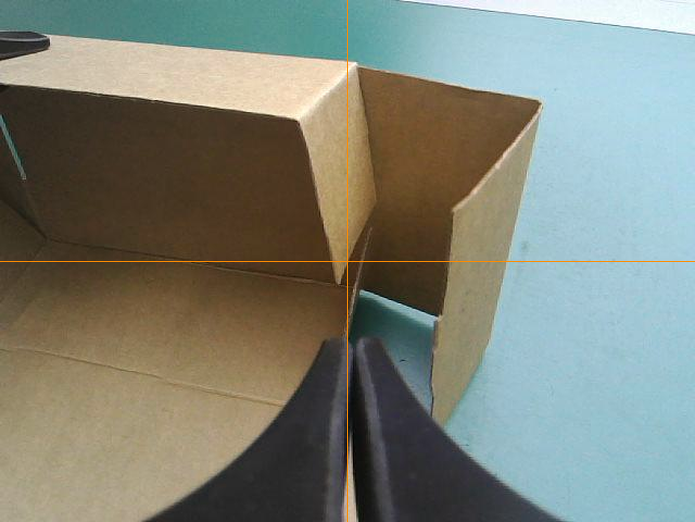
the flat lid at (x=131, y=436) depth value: 31 cm
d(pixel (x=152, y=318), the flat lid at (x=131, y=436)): 7 cm
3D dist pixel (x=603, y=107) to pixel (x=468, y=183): 31 cm
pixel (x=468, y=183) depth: 31 cm
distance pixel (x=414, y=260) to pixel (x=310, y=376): 28 cm
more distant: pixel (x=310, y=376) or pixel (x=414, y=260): Pixel (x=414, y=260)
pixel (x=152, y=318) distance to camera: 35 cm
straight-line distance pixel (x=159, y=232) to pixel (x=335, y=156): 14 cm
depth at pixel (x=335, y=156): 28 cm
